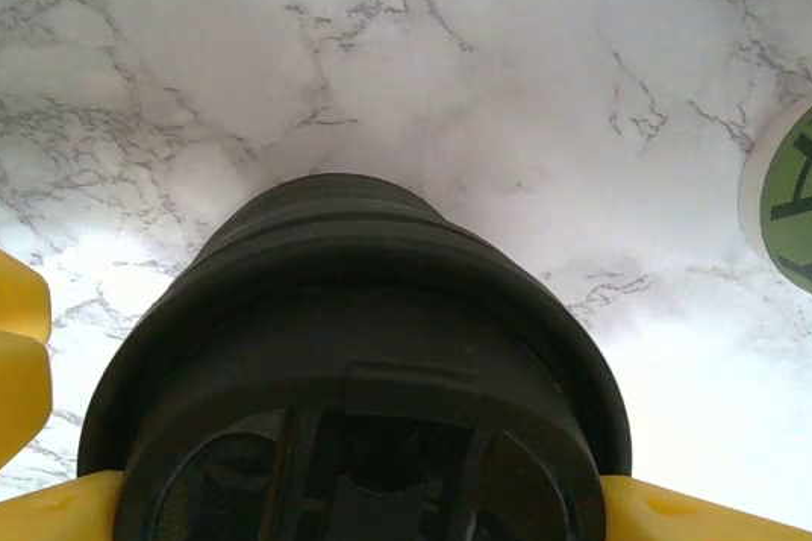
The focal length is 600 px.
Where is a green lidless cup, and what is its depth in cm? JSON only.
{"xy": [790, 203], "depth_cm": 15.7}
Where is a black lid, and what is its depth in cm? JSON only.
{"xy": [362, 426], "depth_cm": 7.5}
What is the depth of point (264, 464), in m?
0.078
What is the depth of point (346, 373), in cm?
6.9
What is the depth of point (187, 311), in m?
0.085
